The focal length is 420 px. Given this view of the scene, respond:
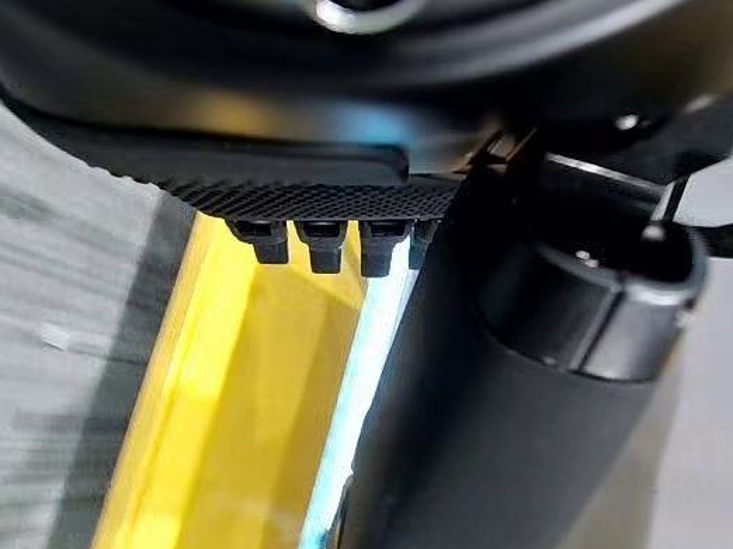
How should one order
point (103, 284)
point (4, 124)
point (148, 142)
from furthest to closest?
point (103, 284) → point (4, 124) → point (148, 142)

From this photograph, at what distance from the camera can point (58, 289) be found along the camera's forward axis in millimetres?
591

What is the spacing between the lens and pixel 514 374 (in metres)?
0.06

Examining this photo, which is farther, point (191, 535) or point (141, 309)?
point (141, 309)

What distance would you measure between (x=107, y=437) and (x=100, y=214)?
0.35 m

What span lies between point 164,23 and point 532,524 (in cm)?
9.3

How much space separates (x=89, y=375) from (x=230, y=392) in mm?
221

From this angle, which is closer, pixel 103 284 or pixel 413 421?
pixel 413 421

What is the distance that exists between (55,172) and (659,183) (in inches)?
27.91

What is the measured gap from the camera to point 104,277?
2.104 ft

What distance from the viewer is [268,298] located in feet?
2.20

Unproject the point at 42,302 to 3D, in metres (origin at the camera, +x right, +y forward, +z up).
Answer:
(-0.448, 0.577, -0.039)

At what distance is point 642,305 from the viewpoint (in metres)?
0.06

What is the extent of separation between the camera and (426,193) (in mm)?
93

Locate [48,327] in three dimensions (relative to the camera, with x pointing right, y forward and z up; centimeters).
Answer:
(-44.7, 58.3, -7.5)

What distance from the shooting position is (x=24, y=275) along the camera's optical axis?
0.56 meters

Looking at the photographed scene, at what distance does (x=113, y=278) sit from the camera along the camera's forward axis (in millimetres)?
652

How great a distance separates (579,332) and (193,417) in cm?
60.9

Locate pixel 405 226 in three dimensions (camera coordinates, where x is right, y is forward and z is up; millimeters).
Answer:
(13, 143, 16)

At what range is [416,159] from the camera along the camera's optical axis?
0.215 feet

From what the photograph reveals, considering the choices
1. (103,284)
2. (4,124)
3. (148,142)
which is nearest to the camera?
(148,142)

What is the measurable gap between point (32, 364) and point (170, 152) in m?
0.68

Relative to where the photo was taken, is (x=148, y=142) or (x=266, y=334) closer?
(x=148, y=142)
